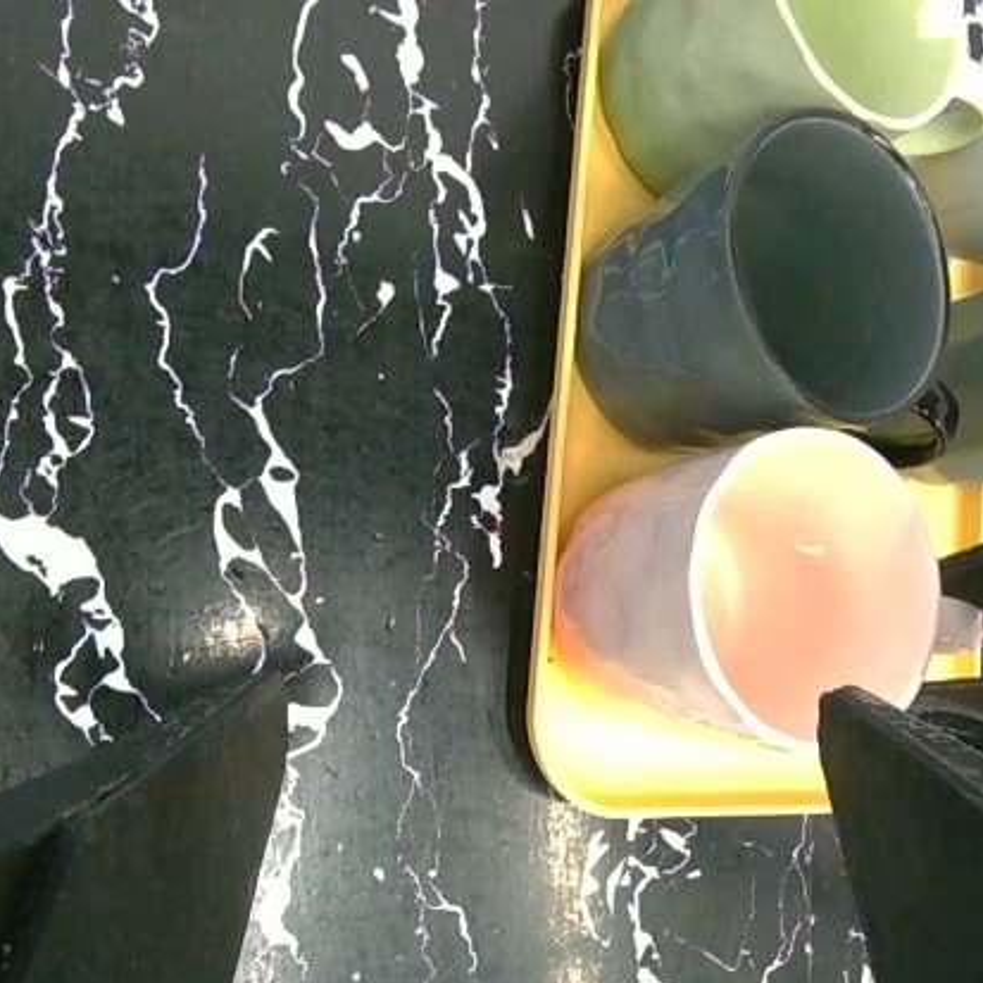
Operator: Suppose the picture were reflected as in a mirror. Where would the gripper sit relative to the dark mug, left or right?
A: left
B: right
Robot: B
Operator: Seen from the wrist camera, if a straight sideways move brings the gripper against the dark mug, which side of the dark mug, right or left, stays untouched?
A: right
B: left
Robot: A
